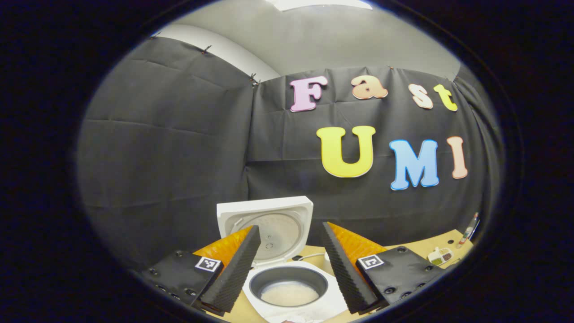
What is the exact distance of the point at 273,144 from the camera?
0.983m

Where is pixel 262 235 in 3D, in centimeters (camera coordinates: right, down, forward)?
(-6.7, 21.6, 32.8)

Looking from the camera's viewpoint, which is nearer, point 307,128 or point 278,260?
point 278,260

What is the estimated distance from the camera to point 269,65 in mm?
2457

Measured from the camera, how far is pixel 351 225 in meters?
0.711

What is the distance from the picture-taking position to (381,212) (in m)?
0.644

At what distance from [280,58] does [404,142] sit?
9.705ft

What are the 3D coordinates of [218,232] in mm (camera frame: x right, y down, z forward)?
(-447, 504, 742)

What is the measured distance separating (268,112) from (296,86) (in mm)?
329

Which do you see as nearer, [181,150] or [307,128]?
[181,150]

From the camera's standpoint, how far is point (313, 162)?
843 millimetres

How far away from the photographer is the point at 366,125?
2.402 ft

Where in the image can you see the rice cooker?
(293,291)

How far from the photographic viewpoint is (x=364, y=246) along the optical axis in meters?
0.083

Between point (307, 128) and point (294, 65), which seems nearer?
point (307, 128)

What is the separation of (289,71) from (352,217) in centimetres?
329.5

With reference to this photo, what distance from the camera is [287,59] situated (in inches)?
87.44

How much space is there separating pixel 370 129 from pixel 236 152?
0.900 meters
